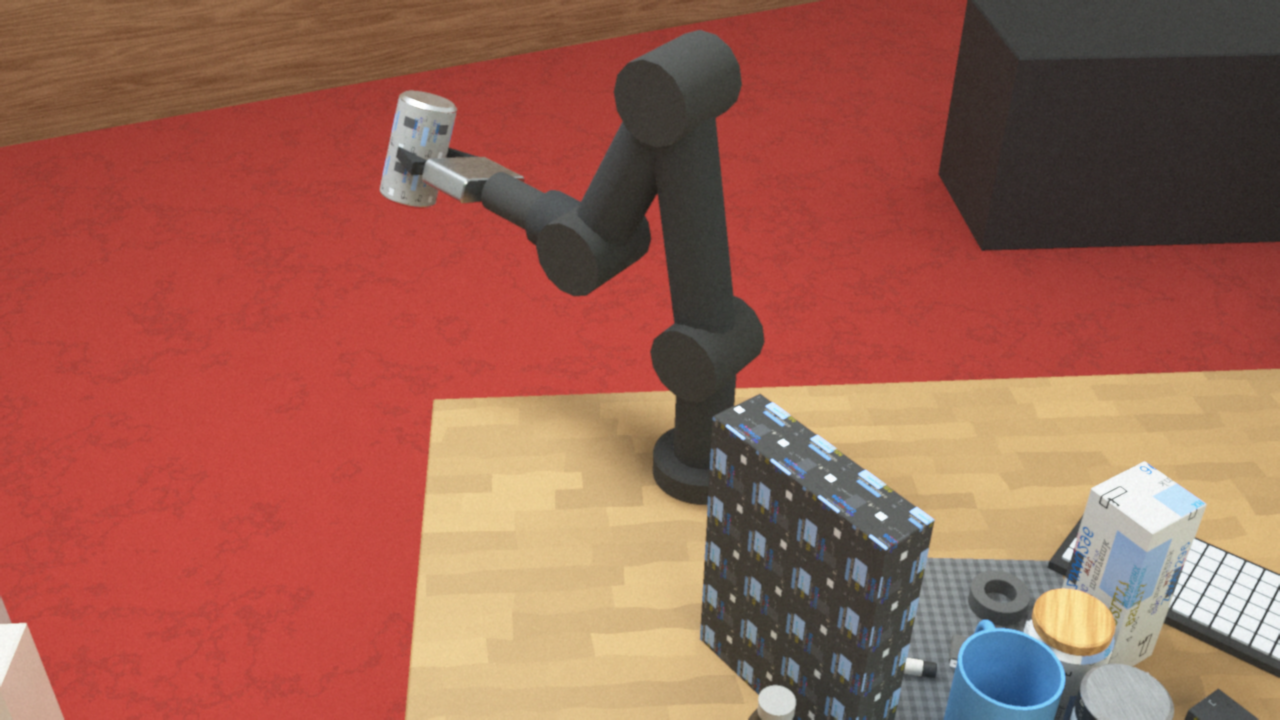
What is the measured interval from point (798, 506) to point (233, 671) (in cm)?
131.5

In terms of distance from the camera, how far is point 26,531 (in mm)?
2267

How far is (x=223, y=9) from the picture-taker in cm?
354.6

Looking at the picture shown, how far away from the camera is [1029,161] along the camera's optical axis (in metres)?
2.954

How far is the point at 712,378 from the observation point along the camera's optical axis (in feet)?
4.208

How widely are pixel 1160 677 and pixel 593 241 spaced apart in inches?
27.08

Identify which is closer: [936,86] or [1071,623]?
[1071,623]

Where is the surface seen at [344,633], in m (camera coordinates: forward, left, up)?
(2.084, 0.483, -0.447)

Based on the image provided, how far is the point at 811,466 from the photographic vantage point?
3.354 ft

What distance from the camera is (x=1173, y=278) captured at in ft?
9.850

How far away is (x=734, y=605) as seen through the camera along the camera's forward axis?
1.158 m

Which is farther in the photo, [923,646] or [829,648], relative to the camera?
[923,646]

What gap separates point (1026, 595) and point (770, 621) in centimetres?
30.6

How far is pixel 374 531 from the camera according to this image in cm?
227.8

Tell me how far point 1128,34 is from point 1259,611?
2.007m

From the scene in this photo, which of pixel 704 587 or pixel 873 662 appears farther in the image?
pixel 704 587

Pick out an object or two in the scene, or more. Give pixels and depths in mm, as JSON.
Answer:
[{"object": "can", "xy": [421, 139], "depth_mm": 1434}, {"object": "mug", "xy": [1005, 677], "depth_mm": 1153}]

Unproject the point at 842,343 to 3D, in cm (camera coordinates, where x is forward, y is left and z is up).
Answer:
(276.9, -44.0, 3.6)
